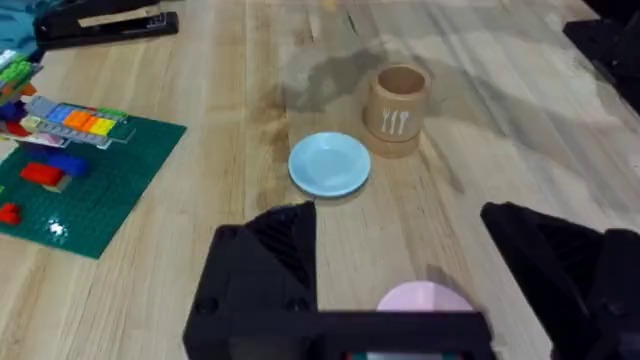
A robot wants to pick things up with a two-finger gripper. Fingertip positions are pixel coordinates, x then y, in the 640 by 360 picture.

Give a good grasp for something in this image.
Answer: [[358, 99], [435, 110]]

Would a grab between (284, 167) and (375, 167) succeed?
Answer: Yes

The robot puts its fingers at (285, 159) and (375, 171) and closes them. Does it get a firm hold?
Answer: Yes

